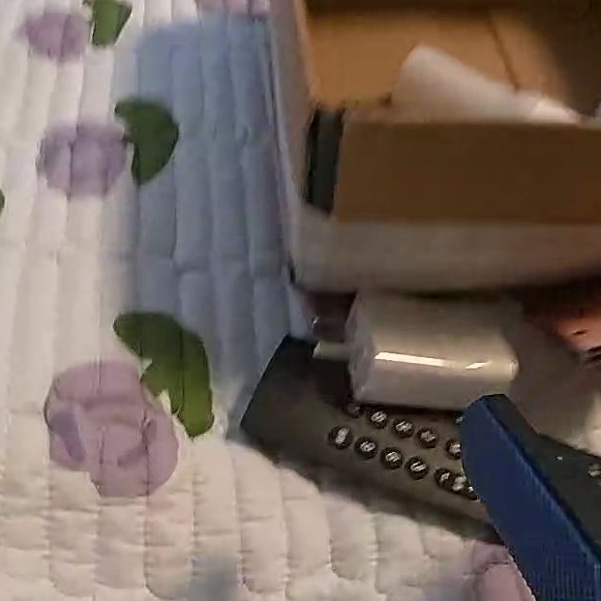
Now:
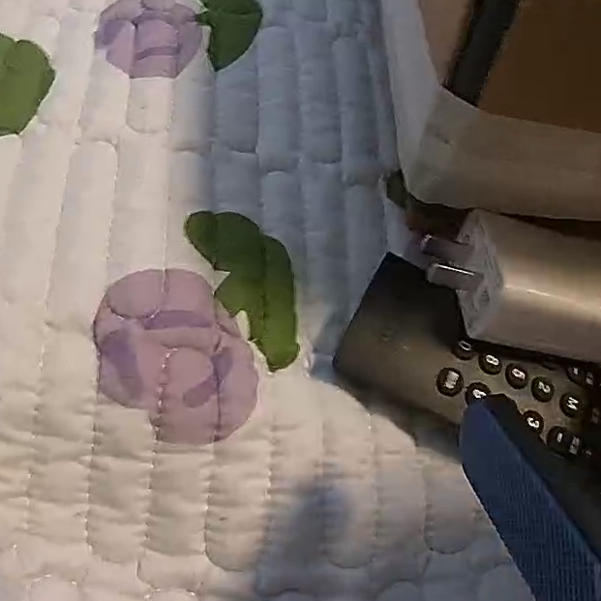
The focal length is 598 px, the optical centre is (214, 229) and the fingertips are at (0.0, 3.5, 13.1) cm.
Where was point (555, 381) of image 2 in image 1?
[439, 430]
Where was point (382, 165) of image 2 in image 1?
[284, 258]
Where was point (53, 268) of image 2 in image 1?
[11, 364]
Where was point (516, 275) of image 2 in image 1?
[390, 347]
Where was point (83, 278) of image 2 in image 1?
[35, 370]
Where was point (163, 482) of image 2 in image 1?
[106, 529]
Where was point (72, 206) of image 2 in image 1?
[23, 312]
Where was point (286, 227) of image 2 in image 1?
[201, 319]
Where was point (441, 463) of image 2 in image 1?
[343, 504]
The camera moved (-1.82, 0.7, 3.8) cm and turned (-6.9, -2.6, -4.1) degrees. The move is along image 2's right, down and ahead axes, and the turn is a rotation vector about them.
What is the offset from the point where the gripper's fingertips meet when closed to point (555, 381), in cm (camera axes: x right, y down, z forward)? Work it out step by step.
In image 1: (439, 430)
Lens distortion: too large to triangulate
Estimated depth ≈ 14.8 cm
Right of the camera ≈ 9.8 cm
Down from the camera ≈ 4.4 cm
Offset = (right, down, depth) - fingertips = (9.8, 4.4, 14.8) - (0.0, 3.5, 13.1) = (9.8, 0.9, 1.7) cm
If I closed now, would that point be between the fingertips? no
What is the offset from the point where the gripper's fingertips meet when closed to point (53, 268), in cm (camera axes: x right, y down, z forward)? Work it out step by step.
In image 1: (11, 364)
Lens distortion: too large to triangulate
Estimated depth ≈ 15.1 cm
Right of the camera = (x - centre x) · depth / focal length = (53 - 214) · 15.1 / 598 = -4.1 cm
Down from the camera = (y - centre y) · depth / focal length = (268 - 229) · 15.1 / 598 = 1.0 cm
Offset = (right, down, depth) - fingertips = (-4.1, 1.0, 15.1) - (0.0, 3.5, 13.1) = (-4.1, -2.5, 2.0) cm
If I closed now, would that point be between the fingertips? no
